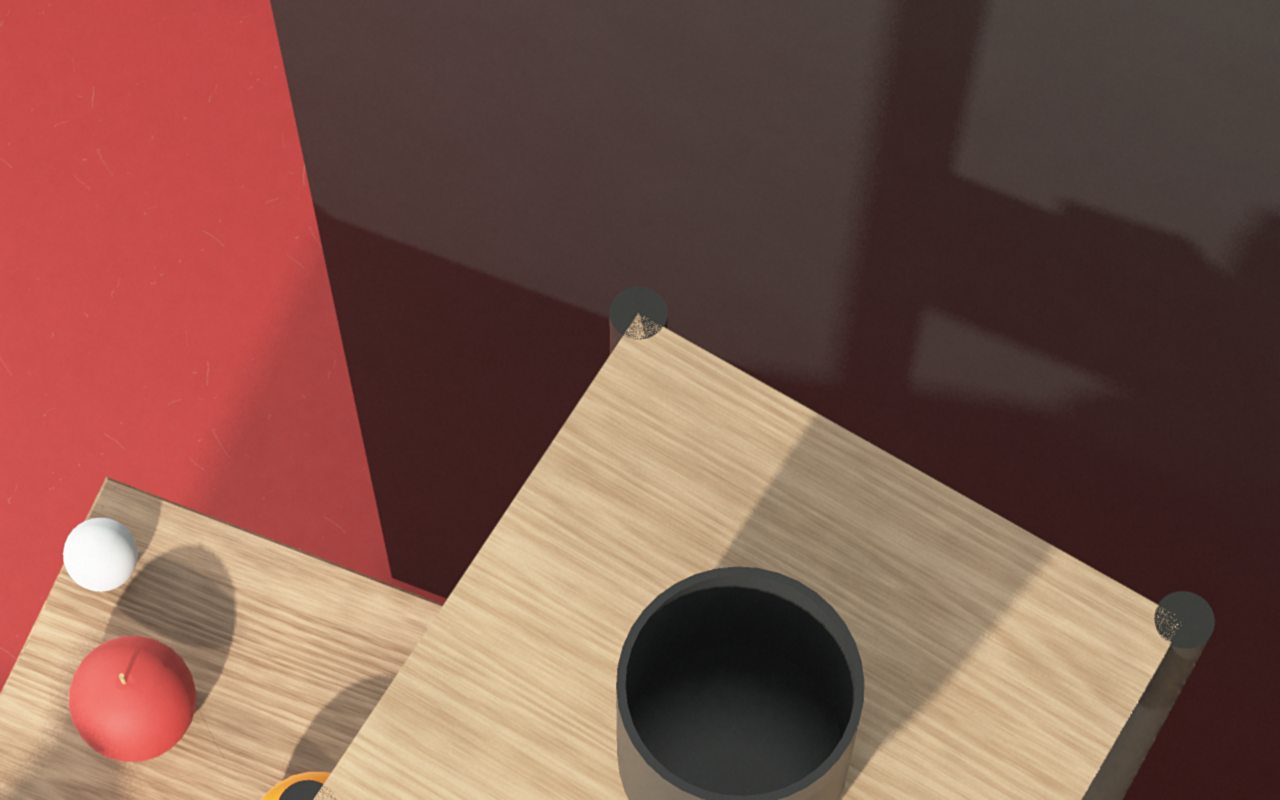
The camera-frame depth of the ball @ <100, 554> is one hundred seventy-five centimetres.
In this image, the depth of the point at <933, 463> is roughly two hundred six centimetres.
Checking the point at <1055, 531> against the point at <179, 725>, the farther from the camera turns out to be the point at <1055, 531>.
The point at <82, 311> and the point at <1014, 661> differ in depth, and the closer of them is the point at <1014, 661>.
